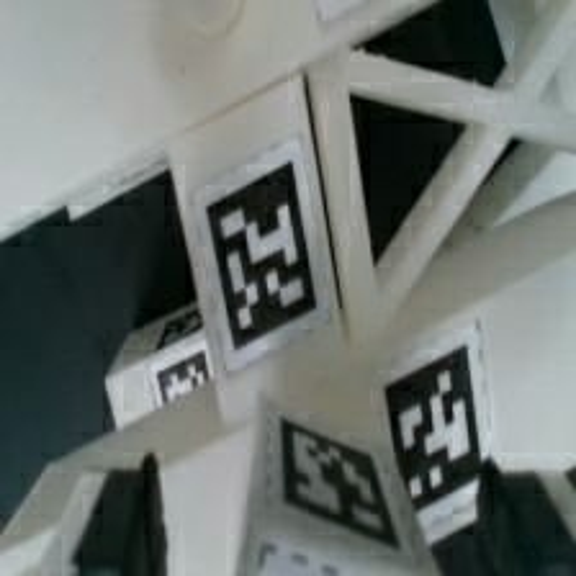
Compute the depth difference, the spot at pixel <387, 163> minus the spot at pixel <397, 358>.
9.0 centimetres

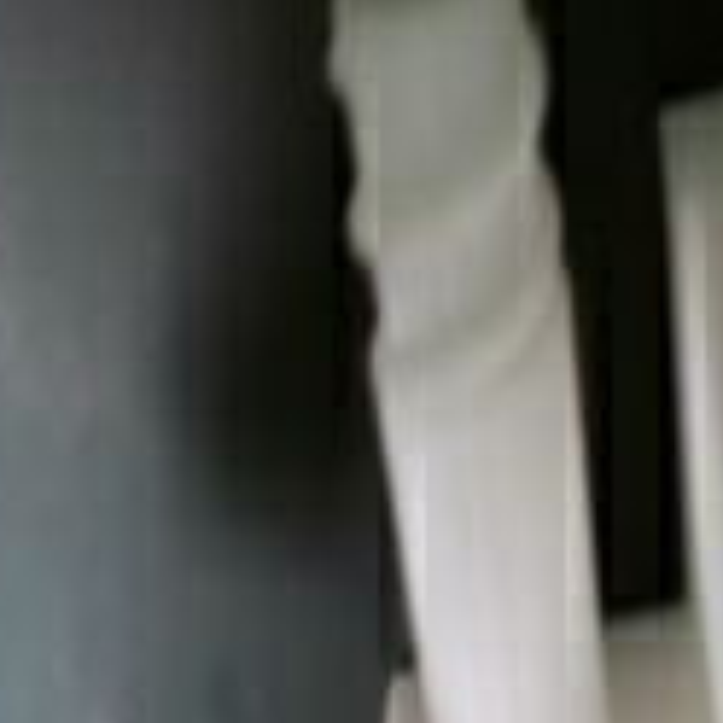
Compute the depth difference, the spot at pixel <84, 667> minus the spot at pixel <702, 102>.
2.7 centimetres

